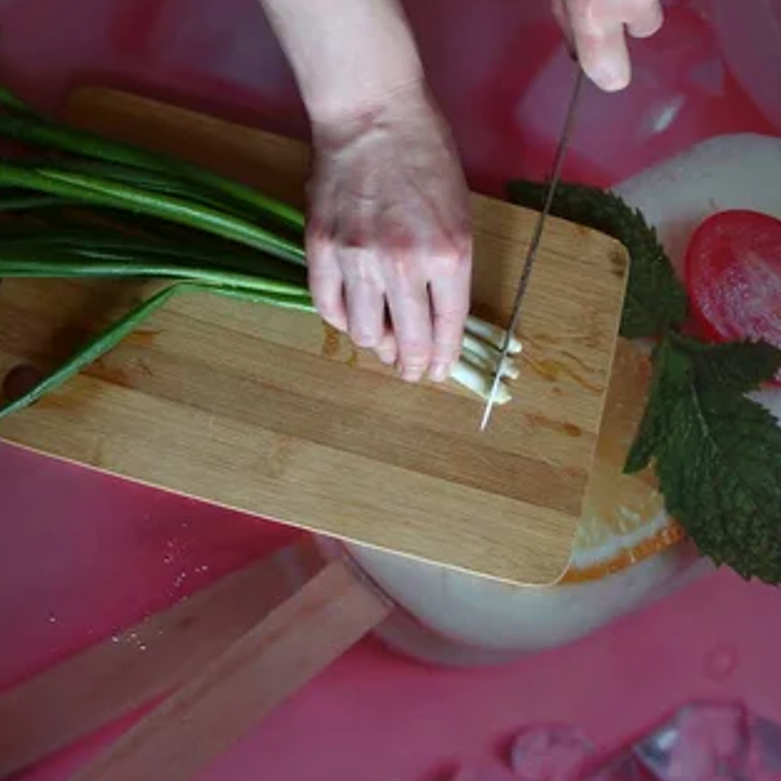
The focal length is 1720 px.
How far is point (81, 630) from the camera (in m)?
0.765
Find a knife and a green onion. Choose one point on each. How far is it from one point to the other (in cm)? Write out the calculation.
Knife: pixel (535, 245), depth ≈ 78.4 cm
Green onion: pixel (36, 215), depth ≈ 78.4 cm
Difference in the image plane ≈ 22.8 cm
Depth difference = 78.4 - 78.4 = 0.0 cm
Straight-line distance = √(difference in the image plane² + depth difference²) = √(22.8² + 0.0²) = 22.8 cm
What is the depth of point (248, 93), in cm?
84.7
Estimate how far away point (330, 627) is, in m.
0.766
